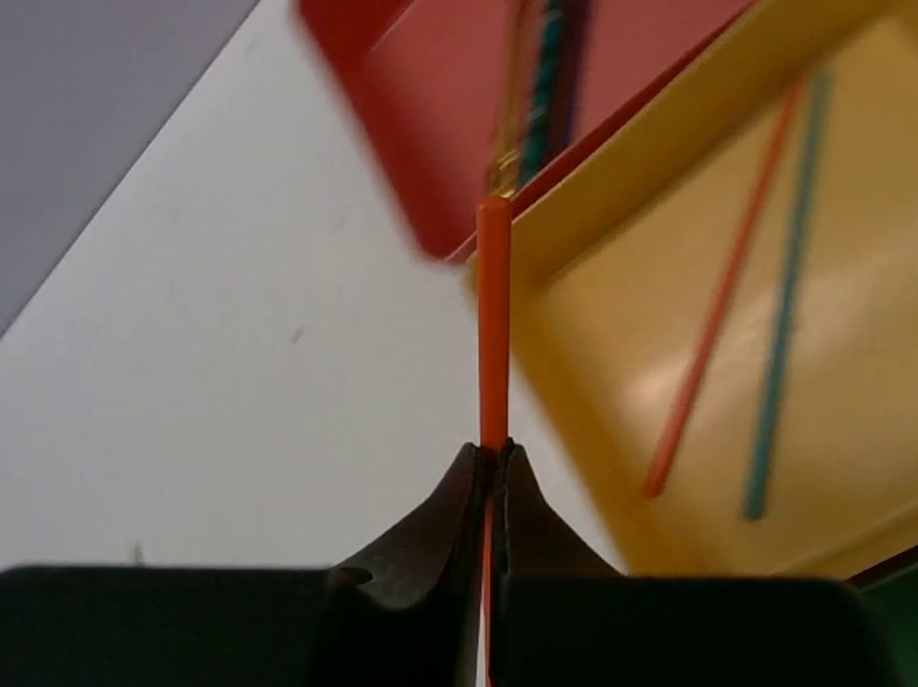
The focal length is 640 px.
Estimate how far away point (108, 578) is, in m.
0.034
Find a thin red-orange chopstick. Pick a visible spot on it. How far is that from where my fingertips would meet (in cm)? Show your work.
Where the fingertips would meet: at (495, 461), depth ≈ 14.9 cm
Thin red-orange chopstick: at (665, 452), depth ≈ 29.0 cm
Ahead = object depth - fingertip depth = 29.0 - 14.9 = 14.1 cm
Right of the fingertips ≈ 7.1 cm
Down from the fingertips ≈ 1.2 cm
Straight-line distance = sqrt(ahead^2 + right^2 + down^2) = sqrt(14.1^2 + 7.1^2 + 1.2^2) = 15.8 cm
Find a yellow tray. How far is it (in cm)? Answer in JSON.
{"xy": [912, 428], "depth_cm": 24.5}
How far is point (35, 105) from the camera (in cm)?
42.7
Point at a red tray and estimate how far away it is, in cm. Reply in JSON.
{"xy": [415, 54], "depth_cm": 36.6}
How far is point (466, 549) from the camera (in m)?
0.089
